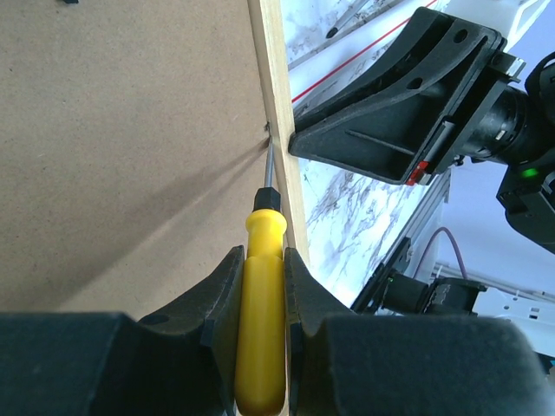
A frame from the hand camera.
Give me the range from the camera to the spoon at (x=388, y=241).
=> This photo doesn't show any spoon.
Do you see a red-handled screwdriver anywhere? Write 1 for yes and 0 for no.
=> 0
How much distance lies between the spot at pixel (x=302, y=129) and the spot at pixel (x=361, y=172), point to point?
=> Approx. 4.9 centimetres
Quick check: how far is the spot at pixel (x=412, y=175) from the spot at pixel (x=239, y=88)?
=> Approx. 13.0 centimetres
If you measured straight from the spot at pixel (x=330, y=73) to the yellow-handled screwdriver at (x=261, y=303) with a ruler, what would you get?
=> Approx. 19.8 centimetres
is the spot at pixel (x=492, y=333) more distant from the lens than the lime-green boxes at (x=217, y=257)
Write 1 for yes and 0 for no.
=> This photo doesn't show any lime-green boxes.
